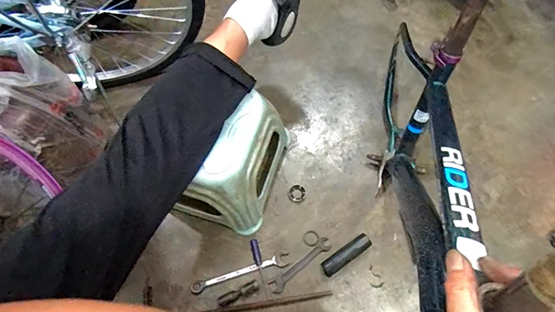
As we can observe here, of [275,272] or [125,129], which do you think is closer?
[125,129]

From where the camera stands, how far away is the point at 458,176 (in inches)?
16.81

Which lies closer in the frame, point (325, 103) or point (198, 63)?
point (198, 63)

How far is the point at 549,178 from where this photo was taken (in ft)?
2.599

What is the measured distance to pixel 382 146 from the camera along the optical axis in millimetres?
841

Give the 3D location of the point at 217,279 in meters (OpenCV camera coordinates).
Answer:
(-0.127, 0.262, 0.739)

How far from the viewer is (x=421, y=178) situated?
78.8cm

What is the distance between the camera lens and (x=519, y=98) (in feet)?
2.900

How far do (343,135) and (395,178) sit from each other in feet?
0.553

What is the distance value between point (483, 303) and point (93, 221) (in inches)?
17.84

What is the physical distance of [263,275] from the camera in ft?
2.421

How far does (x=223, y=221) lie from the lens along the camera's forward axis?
2.429 ft

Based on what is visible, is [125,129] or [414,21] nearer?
[125,129]

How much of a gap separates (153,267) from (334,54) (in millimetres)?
728

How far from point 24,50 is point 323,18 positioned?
75.2cm

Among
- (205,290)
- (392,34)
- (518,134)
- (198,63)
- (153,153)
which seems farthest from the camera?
(392,34)

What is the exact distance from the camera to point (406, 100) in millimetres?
879

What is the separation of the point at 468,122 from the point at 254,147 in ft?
1.834

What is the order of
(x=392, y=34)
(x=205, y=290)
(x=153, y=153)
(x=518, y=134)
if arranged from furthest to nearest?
(x=392, y=34) > (x=518, y=134) > (x=205, y=290) > (x=153, y=153)

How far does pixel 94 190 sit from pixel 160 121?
0.148m

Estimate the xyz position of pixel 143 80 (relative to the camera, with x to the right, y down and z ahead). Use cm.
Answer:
(-36.4, -20.5, 94.5)

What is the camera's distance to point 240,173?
0.624 metres

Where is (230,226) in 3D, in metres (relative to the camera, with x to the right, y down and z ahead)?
(-0.102, 0.153, 0.756)
